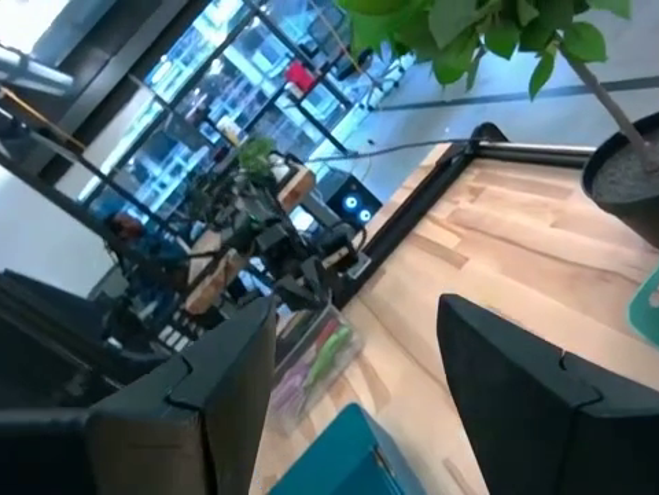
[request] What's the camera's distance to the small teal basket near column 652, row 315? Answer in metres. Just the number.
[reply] 0.375
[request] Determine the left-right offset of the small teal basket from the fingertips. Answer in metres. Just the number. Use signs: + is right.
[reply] 0.268
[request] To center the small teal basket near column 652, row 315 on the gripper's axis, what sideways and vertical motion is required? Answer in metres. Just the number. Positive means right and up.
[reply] 0.268, -0.132
